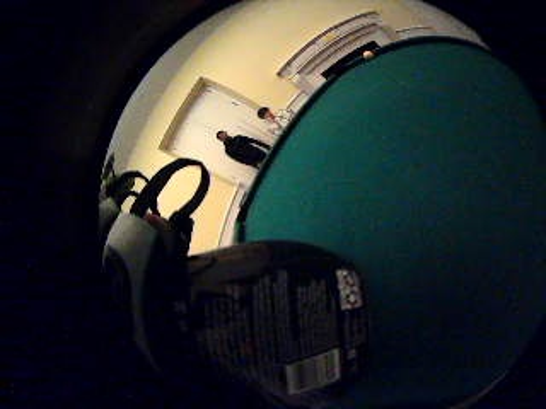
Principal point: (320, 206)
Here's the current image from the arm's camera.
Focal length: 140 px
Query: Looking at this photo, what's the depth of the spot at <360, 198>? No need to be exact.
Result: 14 cm
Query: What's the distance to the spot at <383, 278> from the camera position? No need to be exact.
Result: 9 cm
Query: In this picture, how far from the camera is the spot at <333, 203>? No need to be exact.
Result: 17 cm
